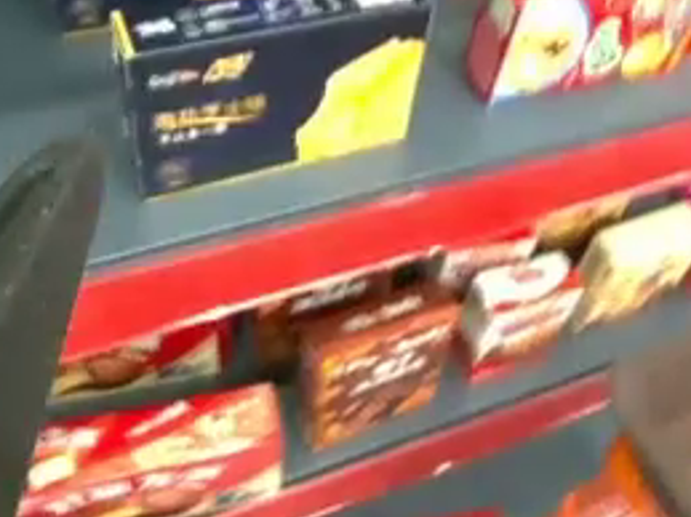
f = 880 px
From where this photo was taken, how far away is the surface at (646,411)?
That's 50.4 cm.
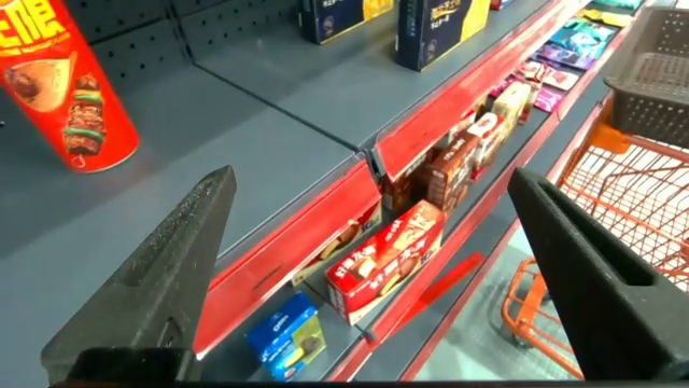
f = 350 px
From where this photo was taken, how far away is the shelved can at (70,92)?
That's 26.6 cm.
